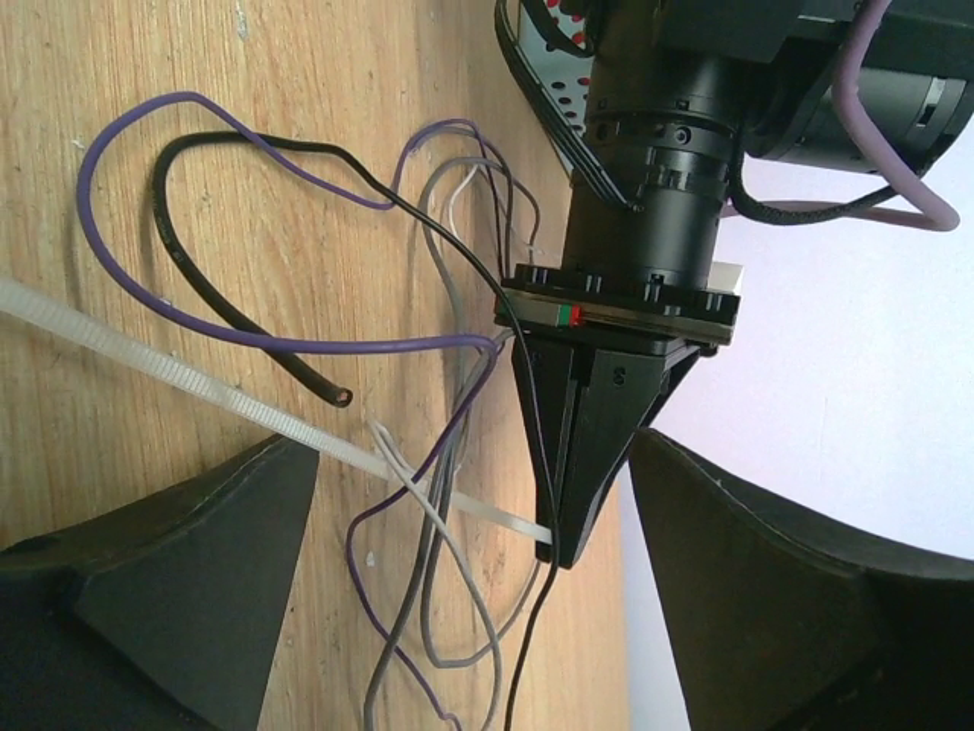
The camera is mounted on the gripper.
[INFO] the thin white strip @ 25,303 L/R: left
